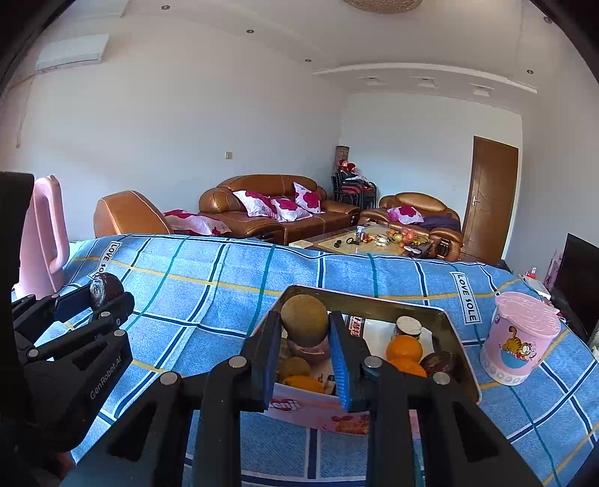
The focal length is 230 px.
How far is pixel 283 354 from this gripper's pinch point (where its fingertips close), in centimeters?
11.8

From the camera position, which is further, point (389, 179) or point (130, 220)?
point (389, 179)

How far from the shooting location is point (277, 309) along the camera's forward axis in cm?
23.8

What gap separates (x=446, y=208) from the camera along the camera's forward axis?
3075mm

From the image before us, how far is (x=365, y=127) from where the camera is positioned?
3804mm

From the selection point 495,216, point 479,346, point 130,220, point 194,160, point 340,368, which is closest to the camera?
point 340,368

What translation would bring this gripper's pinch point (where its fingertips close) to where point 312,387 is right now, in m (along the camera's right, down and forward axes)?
(0.007, 0.062, 0.027)

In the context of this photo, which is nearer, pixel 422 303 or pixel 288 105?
pixel 422 303

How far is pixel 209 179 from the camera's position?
2.41 m

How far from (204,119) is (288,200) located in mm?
1425

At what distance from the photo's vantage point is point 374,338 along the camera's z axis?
256 mm

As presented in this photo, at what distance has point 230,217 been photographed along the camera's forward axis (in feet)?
6.83

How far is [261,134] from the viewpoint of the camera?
2.76 meters

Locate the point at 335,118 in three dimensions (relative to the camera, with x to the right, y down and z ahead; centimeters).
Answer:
(64.6, -270.5, 384.1)

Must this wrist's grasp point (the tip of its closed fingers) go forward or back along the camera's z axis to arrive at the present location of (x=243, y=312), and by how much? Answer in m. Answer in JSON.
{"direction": "forward", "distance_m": 0.157}

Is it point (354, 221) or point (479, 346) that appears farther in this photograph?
point (354, 221)

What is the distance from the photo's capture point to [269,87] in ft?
8.39

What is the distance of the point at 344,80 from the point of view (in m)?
3.21

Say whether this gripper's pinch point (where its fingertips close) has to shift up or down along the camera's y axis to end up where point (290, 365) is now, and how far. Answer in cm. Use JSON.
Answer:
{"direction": "down", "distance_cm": 5.7}

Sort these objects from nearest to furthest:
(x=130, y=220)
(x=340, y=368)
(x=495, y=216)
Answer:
1. (x=340, y=368)
2. (x=130, y=220)
3. (x=495, y=216)

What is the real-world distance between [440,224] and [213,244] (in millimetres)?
3295

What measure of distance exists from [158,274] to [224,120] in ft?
8.73

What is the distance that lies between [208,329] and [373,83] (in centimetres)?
452.2

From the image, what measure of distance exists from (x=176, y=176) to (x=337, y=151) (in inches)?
125.57

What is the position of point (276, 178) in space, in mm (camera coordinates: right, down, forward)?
(-343, -1057, 2929)

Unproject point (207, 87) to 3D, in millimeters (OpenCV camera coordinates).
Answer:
(-1076, -1932, 1921)

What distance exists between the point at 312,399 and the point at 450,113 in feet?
15.01
